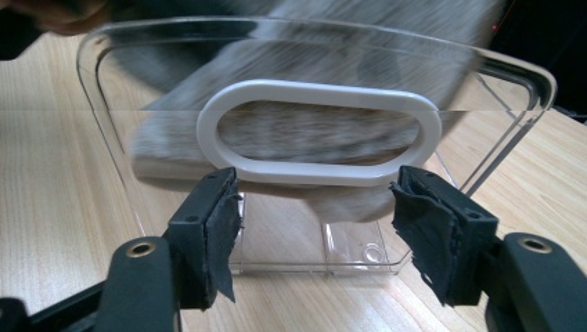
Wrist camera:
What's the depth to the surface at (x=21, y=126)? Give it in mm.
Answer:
about 250 mm
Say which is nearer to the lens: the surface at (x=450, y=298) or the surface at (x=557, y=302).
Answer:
the surface at (x=557, y=302)
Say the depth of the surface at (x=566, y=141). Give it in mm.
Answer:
about 336 mm
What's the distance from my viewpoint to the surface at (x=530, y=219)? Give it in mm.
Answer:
about 245 mm
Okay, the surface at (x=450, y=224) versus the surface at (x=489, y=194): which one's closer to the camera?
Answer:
the surface at (x=450, y=224)
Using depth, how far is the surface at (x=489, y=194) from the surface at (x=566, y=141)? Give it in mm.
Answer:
about 166 mm
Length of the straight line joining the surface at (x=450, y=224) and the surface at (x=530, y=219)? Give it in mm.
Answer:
about 237 mm
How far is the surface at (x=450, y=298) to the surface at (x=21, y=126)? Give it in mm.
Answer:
about 325 mm
